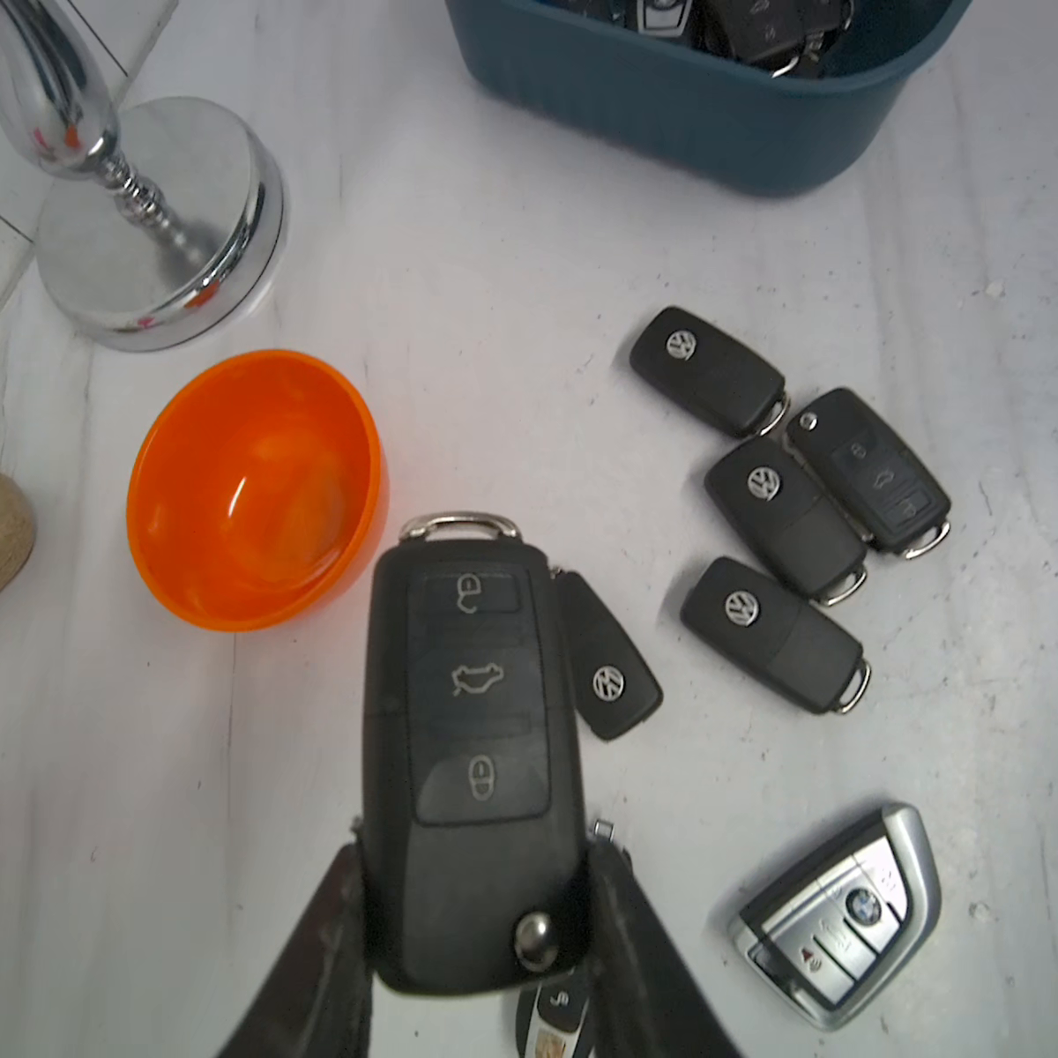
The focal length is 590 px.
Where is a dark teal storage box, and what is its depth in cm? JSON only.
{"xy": [758, 130], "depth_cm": 25.0}
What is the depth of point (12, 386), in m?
0.347
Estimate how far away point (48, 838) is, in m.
0.276
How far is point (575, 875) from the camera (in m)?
0.081
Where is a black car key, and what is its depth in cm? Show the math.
Pixel: (771, 633)
Edges: (754, 676), (805, 602)
Span in pixels = sqrt((805 - 754)^2 + (676 - 602)^2) = 90 px
True span ≈ 3.2 cm
Distance from the camera = focal length * true span / span in pixels = 590 * 3.2 / 90 = 21.0 cm
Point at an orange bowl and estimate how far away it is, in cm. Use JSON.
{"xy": [253, 490], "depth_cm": 28.1}
